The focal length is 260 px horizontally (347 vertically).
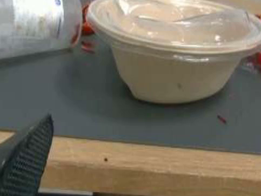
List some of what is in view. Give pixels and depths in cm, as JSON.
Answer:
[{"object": "dish", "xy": [177, 49], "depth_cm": 21.6}]

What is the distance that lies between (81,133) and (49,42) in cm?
12.3

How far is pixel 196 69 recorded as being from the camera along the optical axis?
24.6 cm

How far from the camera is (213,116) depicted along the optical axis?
27.8 centimetres

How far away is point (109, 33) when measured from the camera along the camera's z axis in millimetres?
227

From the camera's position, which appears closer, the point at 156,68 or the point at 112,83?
the point at 156,68

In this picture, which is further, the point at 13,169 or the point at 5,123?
the point at 5,123

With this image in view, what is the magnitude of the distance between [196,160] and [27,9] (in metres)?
0.21

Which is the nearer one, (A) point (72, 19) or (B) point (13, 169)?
(B) point (13, 169)

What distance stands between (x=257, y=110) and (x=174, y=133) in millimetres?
112

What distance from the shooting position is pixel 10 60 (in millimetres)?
320

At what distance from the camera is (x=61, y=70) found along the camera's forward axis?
0.32m

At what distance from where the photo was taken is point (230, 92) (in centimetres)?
32.0

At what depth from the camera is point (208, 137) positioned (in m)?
0.25

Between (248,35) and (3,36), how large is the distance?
0.869 feet

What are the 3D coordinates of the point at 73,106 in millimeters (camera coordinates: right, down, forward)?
(-57, 6, 269)

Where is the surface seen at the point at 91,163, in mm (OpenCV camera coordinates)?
(-32, 40, 219)

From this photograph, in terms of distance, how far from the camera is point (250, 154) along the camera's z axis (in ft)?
0.79
